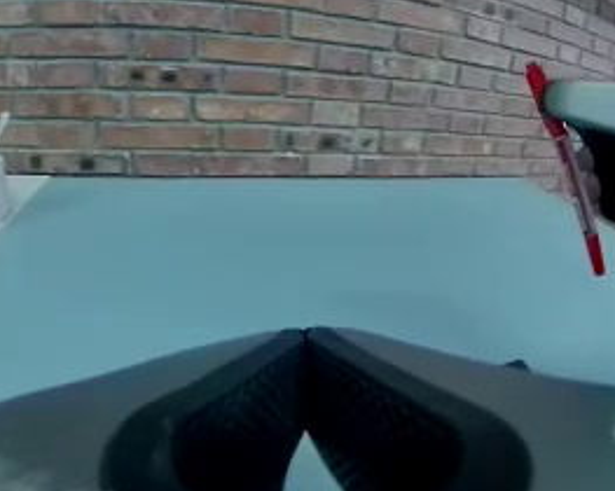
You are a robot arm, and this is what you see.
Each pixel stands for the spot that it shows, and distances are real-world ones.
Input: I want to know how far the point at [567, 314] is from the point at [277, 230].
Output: About 43.8 cm.
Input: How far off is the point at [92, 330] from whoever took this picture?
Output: About 33.8 cm.
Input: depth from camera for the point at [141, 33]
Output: About 50.2 cm.
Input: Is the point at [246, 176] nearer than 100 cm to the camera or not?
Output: Yes.
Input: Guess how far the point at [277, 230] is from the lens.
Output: About 55.7 cm.
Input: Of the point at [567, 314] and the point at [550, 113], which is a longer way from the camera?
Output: The point at [567, 314].
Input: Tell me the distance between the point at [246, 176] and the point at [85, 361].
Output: About 48.8 cm.
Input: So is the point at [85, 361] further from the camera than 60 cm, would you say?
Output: No.
